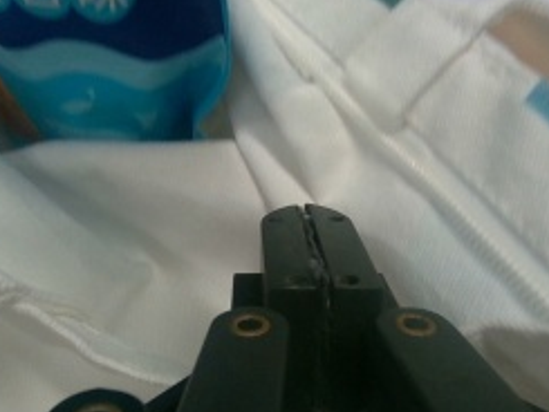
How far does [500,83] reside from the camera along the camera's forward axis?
0.171 metres

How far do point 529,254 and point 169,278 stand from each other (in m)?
0.112

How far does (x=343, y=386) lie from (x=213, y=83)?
4.16 inches

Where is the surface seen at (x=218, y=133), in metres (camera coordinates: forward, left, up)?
(0.171, 0.020, 0.025)

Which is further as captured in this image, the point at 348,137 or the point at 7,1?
the point at 348,137

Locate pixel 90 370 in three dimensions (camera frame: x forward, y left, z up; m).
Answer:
(0.144, 0.056, -0.050)

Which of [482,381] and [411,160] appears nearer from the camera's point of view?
[482,381]

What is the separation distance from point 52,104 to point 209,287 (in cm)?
7.8

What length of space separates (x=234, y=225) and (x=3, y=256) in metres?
0.072

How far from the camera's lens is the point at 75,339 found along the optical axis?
0.447ft

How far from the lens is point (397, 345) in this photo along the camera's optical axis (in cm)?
6.8

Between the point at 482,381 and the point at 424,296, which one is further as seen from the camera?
the point at 424,296

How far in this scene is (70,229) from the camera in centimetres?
16.0

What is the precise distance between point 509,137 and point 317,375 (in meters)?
0.120

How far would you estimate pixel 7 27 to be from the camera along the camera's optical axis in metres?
0.130

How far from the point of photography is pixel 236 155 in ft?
0.547

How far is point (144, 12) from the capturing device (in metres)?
0.129

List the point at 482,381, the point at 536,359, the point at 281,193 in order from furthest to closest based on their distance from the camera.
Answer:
the point at 281,193 > the point at 536,359 > the point at 482,381

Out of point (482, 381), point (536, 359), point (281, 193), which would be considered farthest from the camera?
point (281, 193)

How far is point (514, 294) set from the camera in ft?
0.409

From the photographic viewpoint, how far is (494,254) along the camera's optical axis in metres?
0.131

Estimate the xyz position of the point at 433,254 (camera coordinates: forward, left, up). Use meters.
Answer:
(0.139, -0.045, -0.014)

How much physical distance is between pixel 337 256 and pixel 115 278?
0.098 metres
